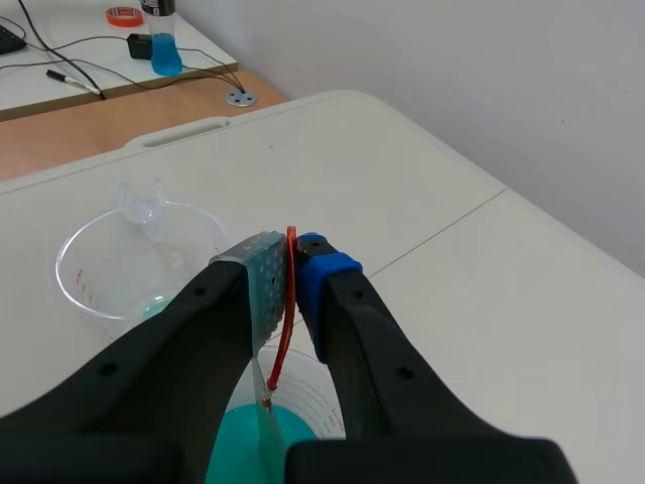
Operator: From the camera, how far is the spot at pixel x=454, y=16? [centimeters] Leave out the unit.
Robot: 56.2
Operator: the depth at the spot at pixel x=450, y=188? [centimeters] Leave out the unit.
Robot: 45.7
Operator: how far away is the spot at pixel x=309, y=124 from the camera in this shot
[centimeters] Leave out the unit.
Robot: 49.8
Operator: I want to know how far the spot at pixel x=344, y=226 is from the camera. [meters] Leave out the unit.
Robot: 0.393
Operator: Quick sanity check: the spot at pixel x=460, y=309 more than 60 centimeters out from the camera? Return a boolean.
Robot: false
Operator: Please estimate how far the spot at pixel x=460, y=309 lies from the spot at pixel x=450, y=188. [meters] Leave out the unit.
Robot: 0.166
